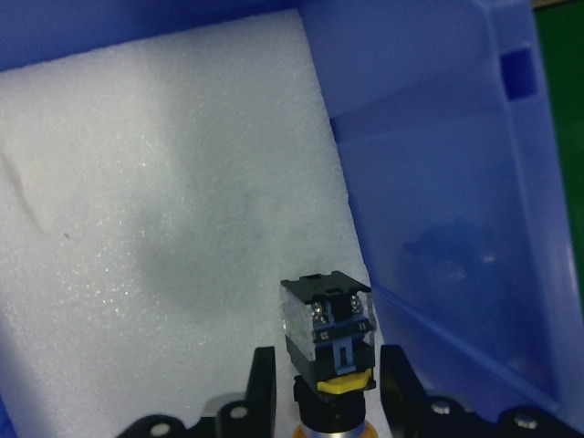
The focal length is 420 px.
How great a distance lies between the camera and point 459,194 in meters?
0.118

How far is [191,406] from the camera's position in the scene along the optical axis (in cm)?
19.3

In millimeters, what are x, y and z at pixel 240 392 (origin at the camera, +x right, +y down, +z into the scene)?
(-25, 81, 198)

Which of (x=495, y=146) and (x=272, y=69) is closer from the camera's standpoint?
(x=495, y=146)

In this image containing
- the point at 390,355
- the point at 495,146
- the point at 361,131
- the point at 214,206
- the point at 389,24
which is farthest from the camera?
the point at 214,206

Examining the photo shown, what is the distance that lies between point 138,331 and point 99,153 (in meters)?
0.078

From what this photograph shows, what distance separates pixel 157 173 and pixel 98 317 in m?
0.067

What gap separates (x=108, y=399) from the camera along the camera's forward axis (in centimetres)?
18.5

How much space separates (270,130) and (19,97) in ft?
0.336

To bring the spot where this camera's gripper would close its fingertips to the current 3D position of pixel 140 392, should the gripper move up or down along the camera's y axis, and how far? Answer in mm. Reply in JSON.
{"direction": "down", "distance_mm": 19}

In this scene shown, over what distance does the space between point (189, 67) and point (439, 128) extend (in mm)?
114

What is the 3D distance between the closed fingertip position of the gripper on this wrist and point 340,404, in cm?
2.4

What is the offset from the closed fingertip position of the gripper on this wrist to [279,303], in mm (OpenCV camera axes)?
(-19, -18, 39)

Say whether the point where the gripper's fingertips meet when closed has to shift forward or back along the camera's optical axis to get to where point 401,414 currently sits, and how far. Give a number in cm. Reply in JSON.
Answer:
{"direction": "back", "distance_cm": 3.4}

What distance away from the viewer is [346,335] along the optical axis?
0.552ft

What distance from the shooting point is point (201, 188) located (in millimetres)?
187

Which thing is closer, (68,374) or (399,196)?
(399,196)

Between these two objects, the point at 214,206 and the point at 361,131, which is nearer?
the point at 361,131

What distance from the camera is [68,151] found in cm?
17.4

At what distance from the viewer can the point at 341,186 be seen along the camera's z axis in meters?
0.201

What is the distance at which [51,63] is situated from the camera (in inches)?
6.72

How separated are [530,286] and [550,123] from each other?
0.038 meters

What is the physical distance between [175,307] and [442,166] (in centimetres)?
12.8

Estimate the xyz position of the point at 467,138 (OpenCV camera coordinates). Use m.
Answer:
(0.044, -0.021, 0.108)

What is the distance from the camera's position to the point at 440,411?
11.0 cm

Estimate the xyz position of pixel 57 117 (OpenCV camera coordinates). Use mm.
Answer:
(-97, -42, 173)

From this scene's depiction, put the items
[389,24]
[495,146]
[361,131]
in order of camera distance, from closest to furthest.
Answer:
[495,146] → [389,24] → [361,131]
